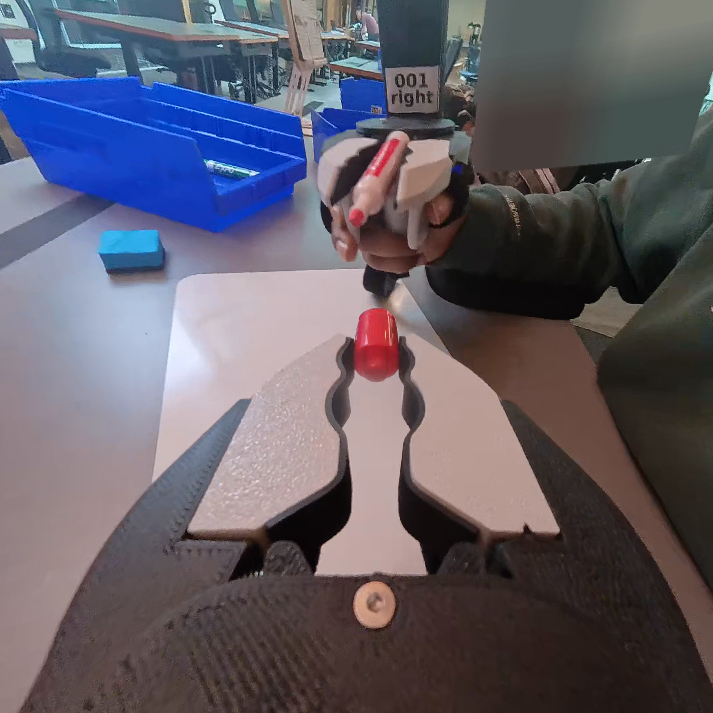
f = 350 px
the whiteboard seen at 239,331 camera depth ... 310 mm
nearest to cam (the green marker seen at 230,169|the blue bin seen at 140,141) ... The blue bin
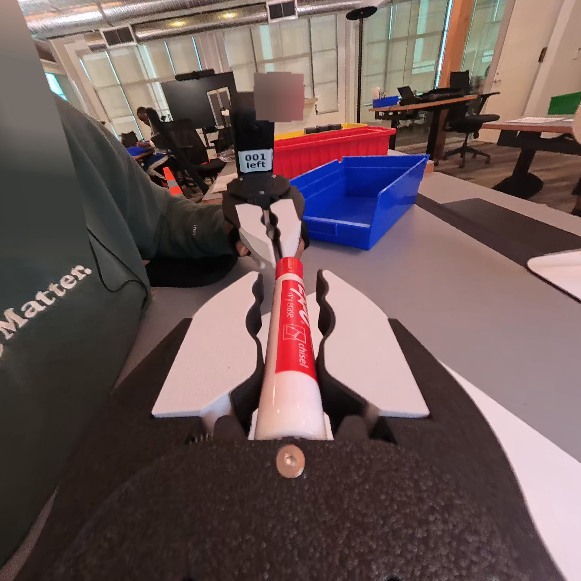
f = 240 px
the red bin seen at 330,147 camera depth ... 786 mm
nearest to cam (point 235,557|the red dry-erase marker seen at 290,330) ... Point 235,557
